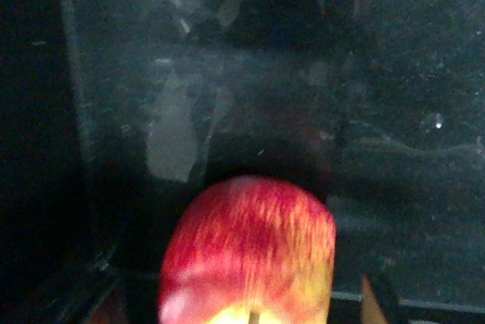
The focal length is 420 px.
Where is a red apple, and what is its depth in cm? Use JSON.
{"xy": [247, 289], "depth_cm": 14.5}
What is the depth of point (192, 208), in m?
0.17
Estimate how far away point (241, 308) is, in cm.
14.6
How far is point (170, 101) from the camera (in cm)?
17.6
